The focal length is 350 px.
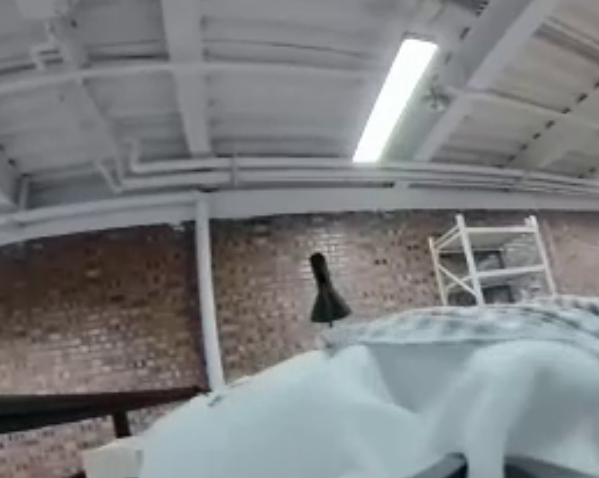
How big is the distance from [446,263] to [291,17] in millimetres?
2543

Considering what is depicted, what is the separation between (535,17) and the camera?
5.245 ft

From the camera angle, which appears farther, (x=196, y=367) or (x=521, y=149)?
(x=521, y=149)

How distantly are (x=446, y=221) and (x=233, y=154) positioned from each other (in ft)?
7.293

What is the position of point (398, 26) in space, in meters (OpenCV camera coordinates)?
(0.542, -1.440, 2.171)

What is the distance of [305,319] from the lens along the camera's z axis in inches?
120.65

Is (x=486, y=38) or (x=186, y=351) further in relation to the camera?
(x=186, y=351)

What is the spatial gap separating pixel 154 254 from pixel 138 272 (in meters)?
0.201

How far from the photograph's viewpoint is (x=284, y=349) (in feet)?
9.706

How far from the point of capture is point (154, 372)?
2.847 metres

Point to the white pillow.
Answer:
(474,397)

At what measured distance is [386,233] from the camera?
342.6 cm

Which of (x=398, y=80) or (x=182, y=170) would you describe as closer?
(x=398, y=80)

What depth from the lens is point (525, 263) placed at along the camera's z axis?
3.299m

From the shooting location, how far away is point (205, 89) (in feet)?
8.590

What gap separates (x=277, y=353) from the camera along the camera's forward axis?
2940 millimetres

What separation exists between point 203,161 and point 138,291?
1161mm

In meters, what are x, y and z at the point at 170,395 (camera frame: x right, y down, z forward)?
(-0.781, 0.850, 2.023)
